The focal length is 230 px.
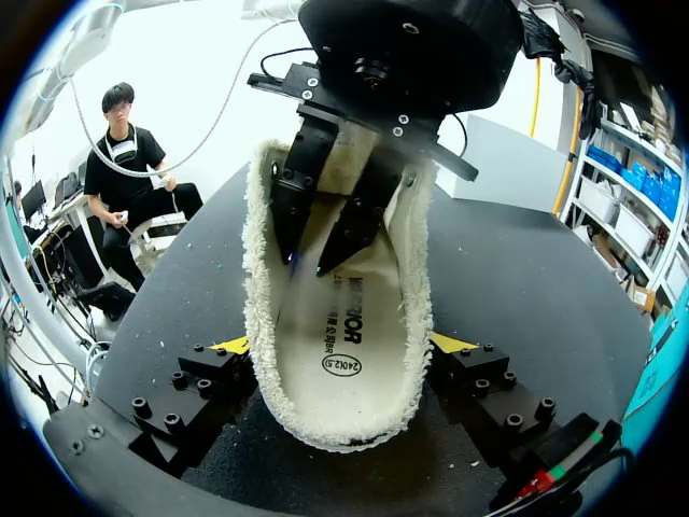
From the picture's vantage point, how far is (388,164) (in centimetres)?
11.0

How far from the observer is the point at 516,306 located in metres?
0.15

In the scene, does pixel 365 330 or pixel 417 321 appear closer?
pixel 417 321

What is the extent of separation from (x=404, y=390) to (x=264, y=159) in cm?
12.3

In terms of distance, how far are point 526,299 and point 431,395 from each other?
134mm

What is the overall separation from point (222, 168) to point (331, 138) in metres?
1.51

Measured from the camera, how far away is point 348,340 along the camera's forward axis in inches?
4.04

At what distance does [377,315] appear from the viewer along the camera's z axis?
0.12 metres

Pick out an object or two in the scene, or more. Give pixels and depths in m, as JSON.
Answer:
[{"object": "insole", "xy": [339, 345], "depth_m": 0.101}]

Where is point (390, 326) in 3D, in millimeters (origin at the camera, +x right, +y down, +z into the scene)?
(22, 35, 108)

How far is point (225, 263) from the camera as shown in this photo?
18.2 cm

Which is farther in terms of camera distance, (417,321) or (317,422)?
(417,321)

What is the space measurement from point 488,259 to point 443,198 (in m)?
0.15

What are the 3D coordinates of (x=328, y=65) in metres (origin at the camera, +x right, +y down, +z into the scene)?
(-0.008, -0.091, 0.080)

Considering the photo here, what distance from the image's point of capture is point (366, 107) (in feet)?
0.30

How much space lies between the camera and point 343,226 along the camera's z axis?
0.13 m

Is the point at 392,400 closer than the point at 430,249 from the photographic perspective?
Yes

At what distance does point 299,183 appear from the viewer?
116mm
